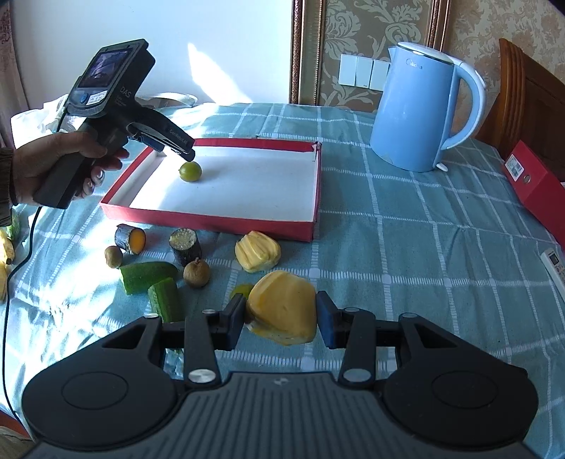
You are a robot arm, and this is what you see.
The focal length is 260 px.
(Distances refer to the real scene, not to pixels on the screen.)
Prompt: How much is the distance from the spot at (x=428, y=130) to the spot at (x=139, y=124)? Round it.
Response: Estimated: 44 cm.

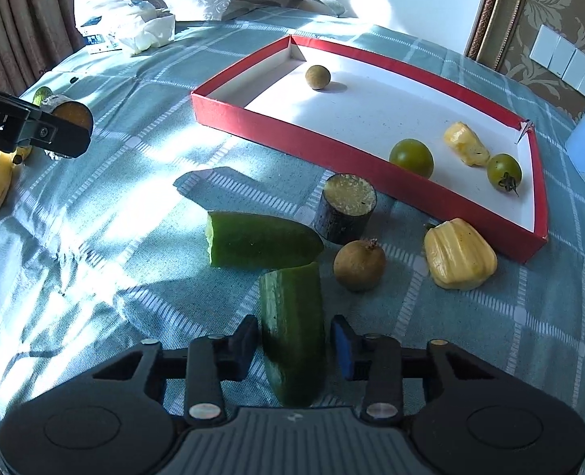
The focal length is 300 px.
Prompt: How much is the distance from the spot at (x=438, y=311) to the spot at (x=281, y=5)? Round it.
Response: Estimated: 70 cm.

